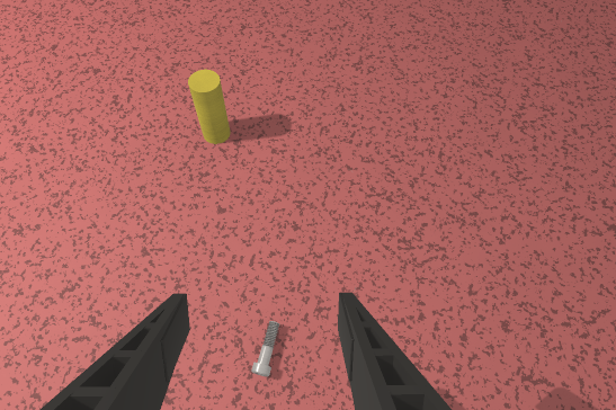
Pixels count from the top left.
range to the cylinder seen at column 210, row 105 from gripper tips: 21.4 cm
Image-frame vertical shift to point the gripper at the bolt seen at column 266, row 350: Down
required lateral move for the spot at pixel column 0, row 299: Left
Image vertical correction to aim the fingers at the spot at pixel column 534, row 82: Up
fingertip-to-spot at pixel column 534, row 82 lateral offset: 25.4 cm to the right
